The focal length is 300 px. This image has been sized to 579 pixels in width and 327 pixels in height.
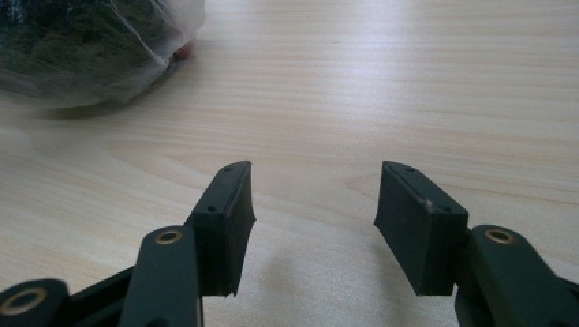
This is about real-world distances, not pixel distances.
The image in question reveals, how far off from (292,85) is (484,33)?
12.6cm

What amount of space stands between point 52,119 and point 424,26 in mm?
269

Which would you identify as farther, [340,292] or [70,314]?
[340,292]

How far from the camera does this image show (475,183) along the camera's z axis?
12.7 centimetres

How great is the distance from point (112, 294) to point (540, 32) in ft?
0.815

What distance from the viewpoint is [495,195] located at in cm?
12.2

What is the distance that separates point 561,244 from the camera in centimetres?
10.7

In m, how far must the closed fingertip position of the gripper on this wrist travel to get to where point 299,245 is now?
0.029

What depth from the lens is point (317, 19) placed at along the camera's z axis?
233 mm

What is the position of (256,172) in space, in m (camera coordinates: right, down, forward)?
(-0.017, 0.004, 0.149)

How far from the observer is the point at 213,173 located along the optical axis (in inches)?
6.05

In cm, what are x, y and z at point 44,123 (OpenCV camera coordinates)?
(-17.3, -2.9, 20.8)

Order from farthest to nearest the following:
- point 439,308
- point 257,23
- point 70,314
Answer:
point 257,23, point 439,308, point 70,314

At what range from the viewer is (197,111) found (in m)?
0.188

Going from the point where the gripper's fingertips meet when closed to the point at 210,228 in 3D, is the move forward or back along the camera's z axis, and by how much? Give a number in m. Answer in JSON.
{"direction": "back", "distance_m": 0.043}

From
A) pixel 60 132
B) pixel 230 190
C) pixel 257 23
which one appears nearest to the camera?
pixel 230 190

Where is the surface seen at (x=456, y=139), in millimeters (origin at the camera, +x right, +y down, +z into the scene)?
(80, -12, 142)

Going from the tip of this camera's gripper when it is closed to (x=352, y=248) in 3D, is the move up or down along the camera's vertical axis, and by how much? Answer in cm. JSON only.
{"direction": "down", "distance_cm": 2.7}

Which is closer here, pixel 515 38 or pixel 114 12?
pixel 114 12

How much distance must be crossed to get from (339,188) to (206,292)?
0.259 ft

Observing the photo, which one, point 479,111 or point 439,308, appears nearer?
point 439,308

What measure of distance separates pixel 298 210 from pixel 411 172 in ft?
0.188

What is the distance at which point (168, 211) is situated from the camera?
5.65 inches

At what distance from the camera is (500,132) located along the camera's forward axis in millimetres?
140

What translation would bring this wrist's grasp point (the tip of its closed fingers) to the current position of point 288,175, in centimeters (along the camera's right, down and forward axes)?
(-0.9, -0.1, 3.3)

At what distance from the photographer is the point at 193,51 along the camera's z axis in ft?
0.773

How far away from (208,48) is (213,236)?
20.2cm
